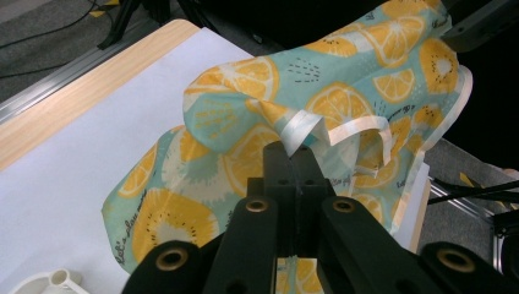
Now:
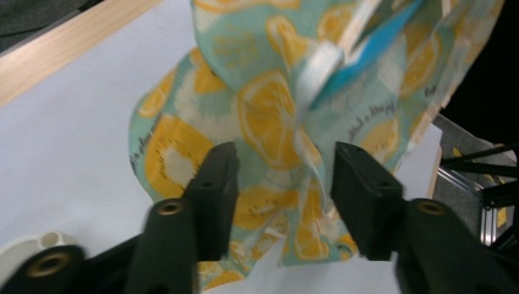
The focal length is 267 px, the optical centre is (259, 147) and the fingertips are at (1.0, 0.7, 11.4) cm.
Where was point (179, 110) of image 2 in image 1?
[167, 182]
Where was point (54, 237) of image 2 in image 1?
[63, 274]
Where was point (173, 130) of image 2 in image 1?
[162, 203]
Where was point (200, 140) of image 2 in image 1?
[192, 206]
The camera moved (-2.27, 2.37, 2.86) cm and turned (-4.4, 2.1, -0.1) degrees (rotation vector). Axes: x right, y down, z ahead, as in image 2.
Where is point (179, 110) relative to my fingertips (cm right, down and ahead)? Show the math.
In image 1: (167, 182)
Lens distortion: small
With the camera's turn undone = (167, 182) rotated by (4.4, -2.1, 0.1) degrees = (157, 161)
Disparity in y = 161 − 110 = 51 px
Pixels from centre = 161 − 147 = 14 px
Depth = (focal length × move down − pixels from centre × move ahead) ÷ disparity = (267 × 2.37 − 14 × 2.86) ÷ 51 = (632.79 − 40.04) ÷ 51 = 592.75 ÷ 51 = 11.6 cm
Right of the camera = (x − centre x) × depth ÷ focal length = (179 − 259) × 11.6 ÷ 267 = -3.5 cm
Down from the camera = (y − centre y) × depth ÷ focal length = (110 − 147) × 11.6 ÷ 267 = -1.6 cm
From the fingertips = (right, down, depth) − fingertips = (-3.5, -1.6, 11.6) − (1.0, 0.7, 11.4) = (-4.5, -2.3, 0.2) cm
Would the fingertips close on that exact spot? no
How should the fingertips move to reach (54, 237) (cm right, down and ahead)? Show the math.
In image 1: (63, 274)
Lens distortion: small, but the parallax is too slight for a reliable depth
Depth ≈ 22.0 cm
Right of the camera ≈ -17.1 cm
Down from the camera ≈ 7.5 cm
From the fingertips = (right, down, depth) − fingertips = (-17.1, 7.5, 22.0) − (1.0, 0.7, 11.4) = (-18.1, 6.8, 10.6) cm
Would the fingertips close on that exact spot? no
